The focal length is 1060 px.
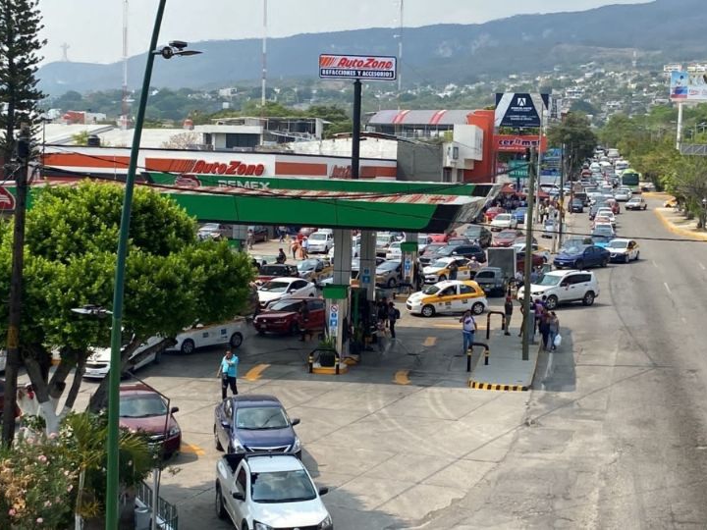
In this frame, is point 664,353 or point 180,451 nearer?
point 180,451

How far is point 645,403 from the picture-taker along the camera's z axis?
29134 millimetres

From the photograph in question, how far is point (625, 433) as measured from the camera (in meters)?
26.1

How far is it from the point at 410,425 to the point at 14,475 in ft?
42.3

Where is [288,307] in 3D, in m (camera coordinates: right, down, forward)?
(-2.45, 1.61, 40.20)

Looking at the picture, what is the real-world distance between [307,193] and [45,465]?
61.2ft

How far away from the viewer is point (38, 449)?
55.0 ft

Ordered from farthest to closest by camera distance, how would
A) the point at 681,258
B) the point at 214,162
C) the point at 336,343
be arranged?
the point at 681,258
the point at 214,162
the point at 336,343

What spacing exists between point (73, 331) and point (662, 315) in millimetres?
31363

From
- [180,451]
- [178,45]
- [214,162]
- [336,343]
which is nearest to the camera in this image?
[178,45]

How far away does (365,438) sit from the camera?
84.7 feet

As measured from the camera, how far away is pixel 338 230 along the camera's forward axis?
114ft

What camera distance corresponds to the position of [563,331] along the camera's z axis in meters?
41.3

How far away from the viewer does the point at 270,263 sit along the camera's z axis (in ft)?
194

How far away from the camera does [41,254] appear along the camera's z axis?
1967 centimetres

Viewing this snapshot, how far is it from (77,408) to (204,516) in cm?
964

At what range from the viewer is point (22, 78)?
76.3 ft

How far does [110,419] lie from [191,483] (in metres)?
7.74

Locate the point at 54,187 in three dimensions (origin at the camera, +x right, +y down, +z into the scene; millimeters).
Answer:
(-5874, -1516, 21194)

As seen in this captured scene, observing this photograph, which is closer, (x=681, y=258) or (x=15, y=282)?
(x=15, y=282)

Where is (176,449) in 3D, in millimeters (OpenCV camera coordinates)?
(-3926, 4083, 23788)

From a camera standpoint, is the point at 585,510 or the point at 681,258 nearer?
the point at 585,510

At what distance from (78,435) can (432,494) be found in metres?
7.44
